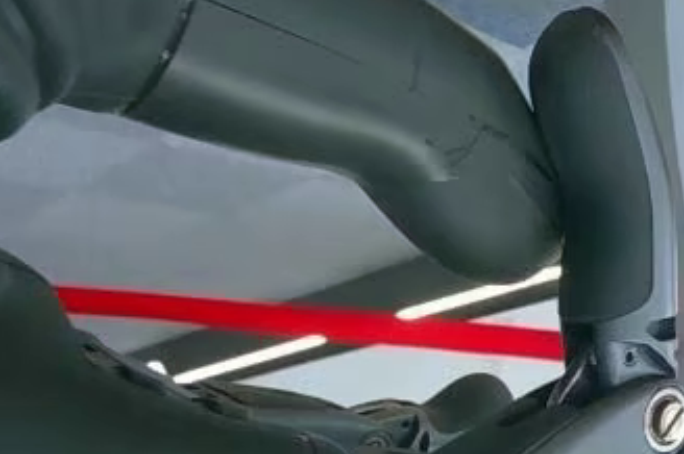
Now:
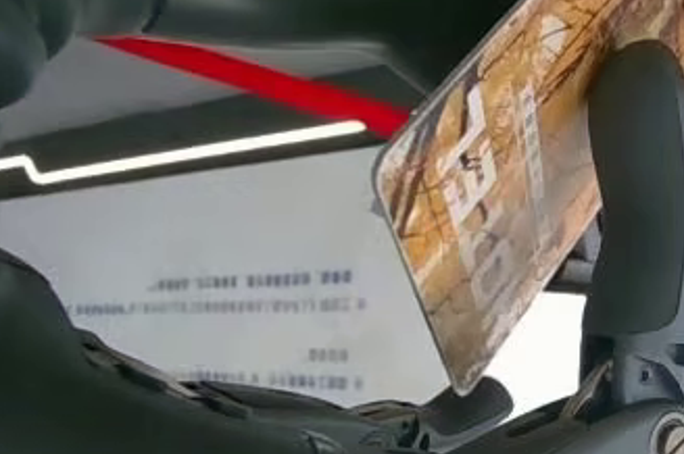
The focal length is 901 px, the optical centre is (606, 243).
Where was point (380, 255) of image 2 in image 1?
hidden
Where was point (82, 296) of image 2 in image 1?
out of view
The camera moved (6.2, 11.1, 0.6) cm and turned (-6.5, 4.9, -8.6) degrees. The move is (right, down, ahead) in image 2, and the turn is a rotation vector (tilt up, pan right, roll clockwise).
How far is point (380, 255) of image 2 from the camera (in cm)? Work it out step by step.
Match in image 1: hidden, so can't triangulate
Depth ≈ 346.6 cm
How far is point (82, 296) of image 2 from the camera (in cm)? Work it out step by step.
Match in image 1: out of view, so can't triangulate
Depth ≈ 438.9 cm
